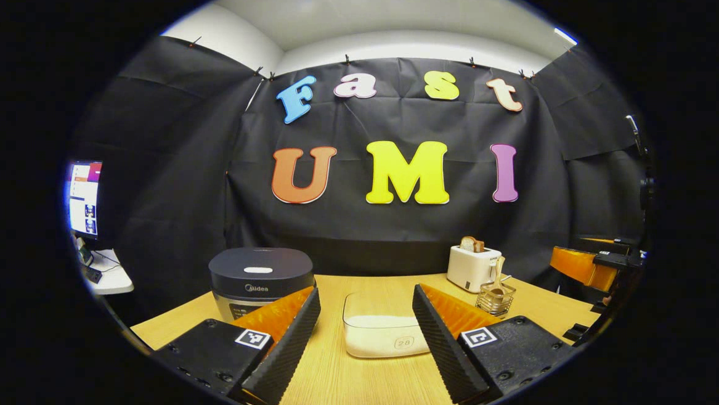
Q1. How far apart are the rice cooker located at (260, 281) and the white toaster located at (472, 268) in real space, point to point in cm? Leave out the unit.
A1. 58.6

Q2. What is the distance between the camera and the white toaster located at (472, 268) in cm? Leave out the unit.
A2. 51.5

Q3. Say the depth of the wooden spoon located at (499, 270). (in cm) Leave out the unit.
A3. 37.2

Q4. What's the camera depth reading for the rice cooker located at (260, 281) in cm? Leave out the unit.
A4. 25.2

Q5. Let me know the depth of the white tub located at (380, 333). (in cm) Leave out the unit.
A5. 21.9

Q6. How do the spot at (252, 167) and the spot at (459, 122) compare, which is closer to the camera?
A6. spot at (459, 122)

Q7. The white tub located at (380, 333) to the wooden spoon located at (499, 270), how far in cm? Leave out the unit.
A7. 36.1

